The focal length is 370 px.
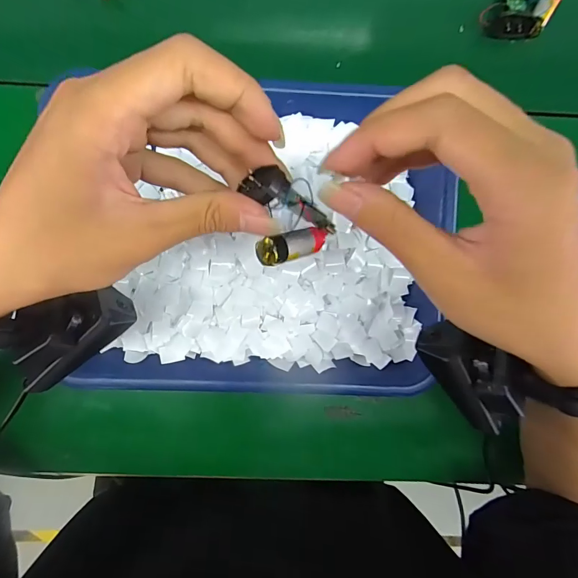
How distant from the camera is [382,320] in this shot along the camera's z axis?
0.338m

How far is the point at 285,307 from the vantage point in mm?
323

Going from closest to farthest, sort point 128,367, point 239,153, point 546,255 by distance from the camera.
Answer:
1. point 546,255
2. point 239,153
3. point 128,367

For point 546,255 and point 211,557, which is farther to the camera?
point 211,557

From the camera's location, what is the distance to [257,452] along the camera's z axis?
0.351m

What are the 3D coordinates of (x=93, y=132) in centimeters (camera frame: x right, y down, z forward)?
(-6.5, -5.2, 12.0)

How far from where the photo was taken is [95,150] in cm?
12.3

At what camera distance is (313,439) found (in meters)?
0.346

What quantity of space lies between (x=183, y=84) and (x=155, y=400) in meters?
0.279

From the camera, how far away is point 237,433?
351 mm

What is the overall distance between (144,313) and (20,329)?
0.482 ft

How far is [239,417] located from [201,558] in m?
0.122

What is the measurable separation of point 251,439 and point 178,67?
0.315m

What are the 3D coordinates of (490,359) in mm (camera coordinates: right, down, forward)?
(102, 37, 202)

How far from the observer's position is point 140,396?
0.323m

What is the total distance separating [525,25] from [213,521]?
1.700 feet

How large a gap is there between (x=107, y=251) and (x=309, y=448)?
0.904 ft

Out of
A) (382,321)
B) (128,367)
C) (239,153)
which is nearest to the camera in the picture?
(239,153)

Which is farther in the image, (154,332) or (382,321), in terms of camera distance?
(382,321)

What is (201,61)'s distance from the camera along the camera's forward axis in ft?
0.429

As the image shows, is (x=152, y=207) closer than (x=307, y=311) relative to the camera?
Yes

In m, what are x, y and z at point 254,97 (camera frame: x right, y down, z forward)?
(-0.014, -0.072, 0.143)

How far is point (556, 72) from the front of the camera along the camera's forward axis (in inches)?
19.27
